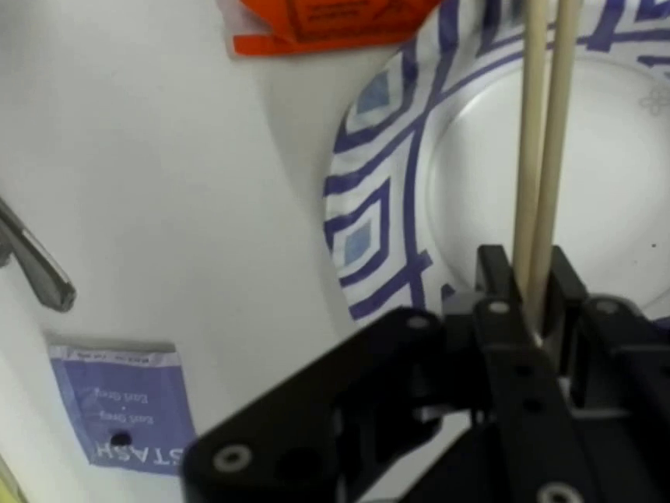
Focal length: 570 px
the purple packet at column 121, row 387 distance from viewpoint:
26.5 cm.
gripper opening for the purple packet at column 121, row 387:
6.2 cm.
